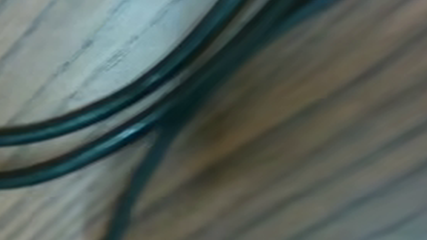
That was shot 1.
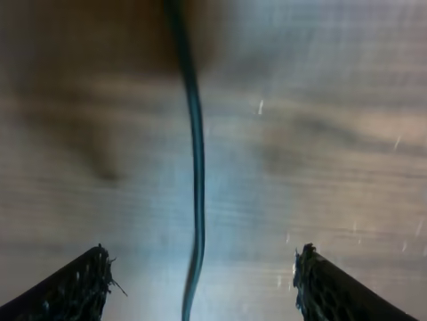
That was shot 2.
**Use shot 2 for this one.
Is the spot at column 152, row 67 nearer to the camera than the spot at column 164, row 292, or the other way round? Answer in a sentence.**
Of the spot at column 164, row 292 and the spot at column 152, row 67, nearest the camera position is the spot at column 152, row 67.

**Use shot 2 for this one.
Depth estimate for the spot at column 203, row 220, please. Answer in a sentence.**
The camera's distance to the spot at column 203, row 220 comes out to 122 millimeters.

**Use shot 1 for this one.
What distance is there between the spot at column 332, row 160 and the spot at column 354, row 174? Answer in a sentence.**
A string stretched from the spot at column 332, row 160 to the spot at column 354, row 174 would measure 6 millimeters.

